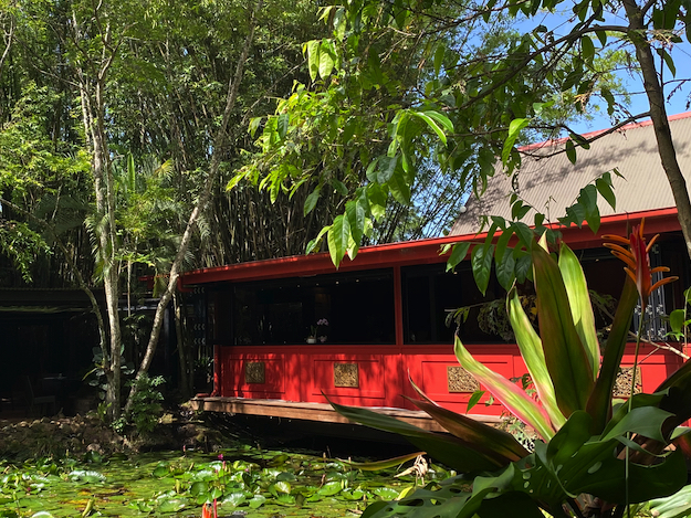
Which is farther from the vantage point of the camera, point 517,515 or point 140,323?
point 140,323

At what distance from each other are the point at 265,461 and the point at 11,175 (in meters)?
5.08

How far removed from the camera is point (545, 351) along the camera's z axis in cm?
127

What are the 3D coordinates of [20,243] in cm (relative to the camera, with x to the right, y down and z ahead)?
(-537, -25, 1242)

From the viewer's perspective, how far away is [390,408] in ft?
32.8

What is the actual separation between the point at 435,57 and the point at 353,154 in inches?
27.5

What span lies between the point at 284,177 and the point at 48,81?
46.0 ft

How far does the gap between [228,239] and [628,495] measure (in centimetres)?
1469

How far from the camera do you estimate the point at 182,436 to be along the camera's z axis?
39.6 feet

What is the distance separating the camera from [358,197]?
2130 millimetres

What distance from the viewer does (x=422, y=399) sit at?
3.94 feet

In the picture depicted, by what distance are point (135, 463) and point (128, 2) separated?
6.31m

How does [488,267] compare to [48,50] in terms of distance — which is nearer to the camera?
[488,267]

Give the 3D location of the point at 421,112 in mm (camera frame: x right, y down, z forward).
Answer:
(185, -364, 1950)

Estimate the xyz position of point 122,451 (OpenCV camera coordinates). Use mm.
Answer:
(-3191, 2749, 10997)

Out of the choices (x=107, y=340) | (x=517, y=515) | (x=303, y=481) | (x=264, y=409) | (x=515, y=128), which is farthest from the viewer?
(x=107, y=340)

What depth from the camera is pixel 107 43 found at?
10.8 metres

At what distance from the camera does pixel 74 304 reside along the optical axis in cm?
1464

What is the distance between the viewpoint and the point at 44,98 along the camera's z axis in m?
13.3

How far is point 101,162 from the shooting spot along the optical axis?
11331 mm

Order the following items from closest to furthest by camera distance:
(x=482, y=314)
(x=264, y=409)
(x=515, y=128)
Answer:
(x=515, y=128) < (x=482, y=314) < (x=264, y=409)

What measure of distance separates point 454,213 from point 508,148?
561 inches

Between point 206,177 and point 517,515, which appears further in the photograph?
point 206,177
